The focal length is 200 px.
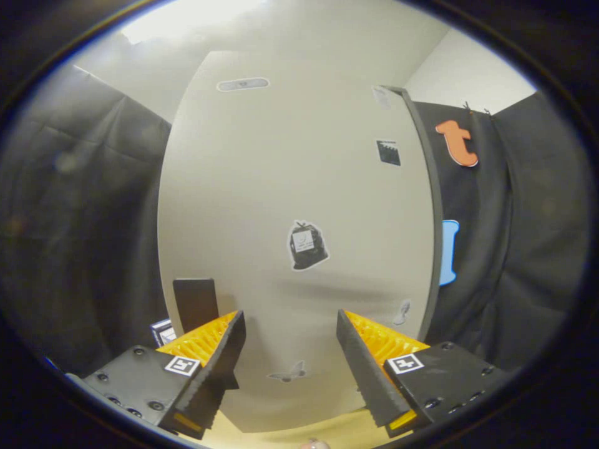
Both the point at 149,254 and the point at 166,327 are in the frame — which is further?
the point at 149,254

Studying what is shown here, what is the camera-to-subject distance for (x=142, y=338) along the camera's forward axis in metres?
0.510

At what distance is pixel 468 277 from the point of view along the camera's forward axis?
55.3 centimetres

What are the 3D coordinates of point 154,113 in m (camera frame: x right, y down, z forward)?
(-0.662, -0.599, 0.621)

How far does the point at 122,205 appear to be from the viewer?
55.2 centimetres

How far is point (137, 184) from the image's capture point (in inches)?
24.90

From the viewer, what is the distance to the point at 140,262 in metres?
0.637

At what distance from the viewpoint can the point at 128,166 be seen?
560 mm

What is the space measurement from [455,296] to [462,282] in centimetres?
6.8

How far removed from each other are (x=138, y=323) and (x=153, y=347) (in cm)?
14.8

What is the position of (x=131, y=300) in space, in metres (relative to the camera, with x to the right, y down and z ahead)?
(-0.653, 0.331, 0.534)

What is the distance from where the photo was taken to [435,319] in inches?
23.51

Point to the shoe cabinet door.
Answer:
(291,187)

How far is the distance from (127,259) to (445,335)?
4.459ft

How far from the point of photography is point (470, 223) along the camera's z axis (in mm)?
552

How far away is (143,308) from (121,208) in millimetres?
467
